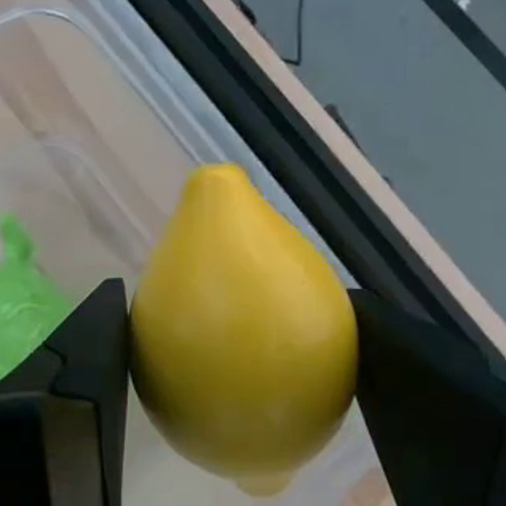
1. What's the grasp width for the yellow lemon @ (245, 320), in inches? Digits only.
1.8
